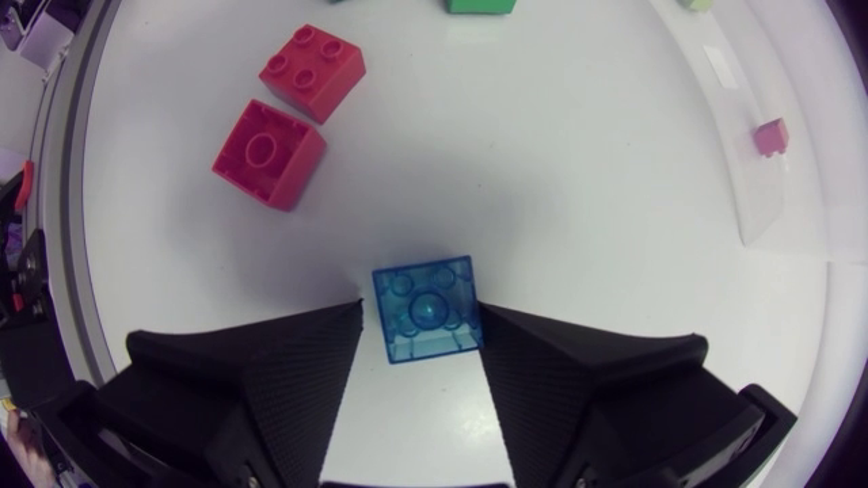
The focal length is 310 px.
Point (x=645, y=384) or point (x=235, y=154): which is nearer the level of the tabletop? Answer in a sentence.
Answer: Of point (x=645, y=384) and point (x=235, y=154), point (x=235, y=154) is lower.
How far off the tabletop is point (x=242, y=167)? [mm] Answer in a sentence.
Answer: Point (x=242, y=167) is 18 mm above the tabletop.
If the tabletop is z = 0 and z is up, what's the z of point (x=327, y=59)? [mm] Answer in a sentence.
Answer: Measured up from the tabletop, point (x=327, y=59) is at 20 mm.
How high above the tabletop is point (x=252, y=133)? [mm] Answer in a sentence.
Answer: Point (x=252, y=133) is 18 mm above the tabletop.
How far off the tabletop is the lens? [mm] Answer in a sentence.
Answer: The lens's height over the tabletop is 119 mm.
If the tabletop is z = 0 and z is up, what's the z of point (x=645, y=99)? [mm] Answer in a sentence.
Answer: Measured up from the tabletop, point (x=645, y=99) is at 0 mm.
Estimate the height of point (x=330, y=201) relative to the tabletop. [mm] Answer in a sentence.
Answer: Point (x=330, y=201) is 0 mm above the tabletop.
